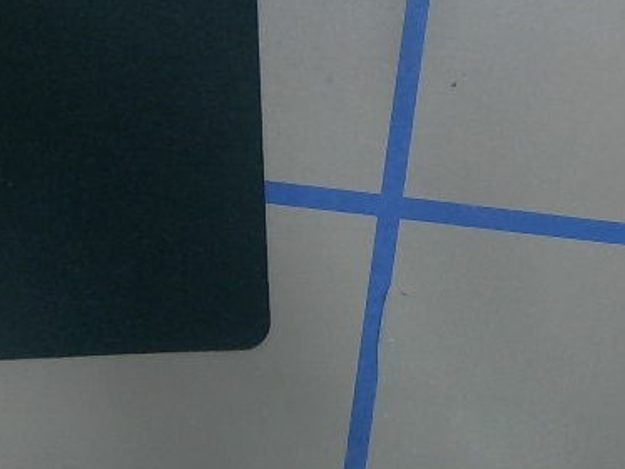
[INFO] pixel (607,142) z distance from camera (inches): 13.2
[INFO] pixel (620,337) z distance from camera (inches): 13.7
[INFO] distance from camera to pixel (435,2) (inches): 12.9
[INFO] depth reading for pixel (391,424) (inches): 13.9
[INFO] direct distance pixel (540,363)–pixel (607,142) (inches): 4.1
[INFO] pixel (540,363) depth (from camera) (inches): 13.7
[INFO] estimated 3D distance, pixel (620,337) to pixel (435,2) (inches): 6.9
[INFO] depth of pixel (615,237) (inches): 13.4
